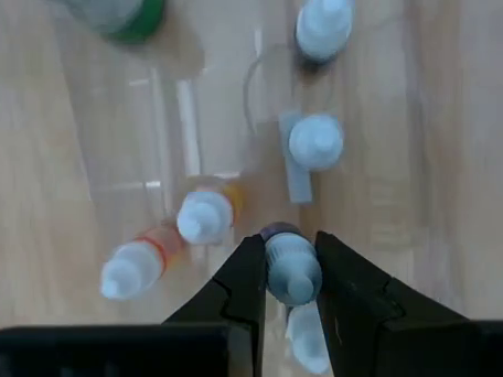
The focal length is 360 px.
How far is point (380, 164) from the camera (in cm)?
15.7
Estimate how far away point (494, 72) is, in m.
0.149
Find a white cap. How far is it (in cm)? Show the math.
Location: (317, 136)
Edge pixels: (289, 141), (343, 141)
Apparent span = 343 − 289 = 54 px
Physical span ≈ 1.9 cm
Depth = focal length × physical span ÷ apparent span = 360 × 1.9 ÷ 54 = 12.7 cm
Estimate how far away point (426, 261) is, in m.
0.160
